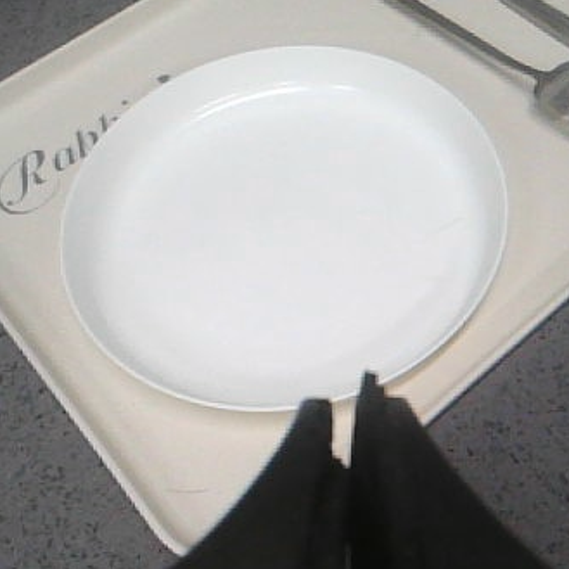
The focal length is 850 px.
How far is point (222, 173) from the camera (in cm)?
38.2
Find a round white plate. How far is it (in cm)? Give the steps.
Location: (284, 225)
Edges: (63, 228), (505, 228)
Apparent span = 505 - 63 = 442 px
Actual span ≈ 18.2 cm
Depth = focal length × actual span / apparent span = 850 × 18.2 / 442 = 35.0 cm
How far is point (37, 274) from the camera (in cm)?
36.2
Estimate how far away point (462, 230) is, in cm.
35.4
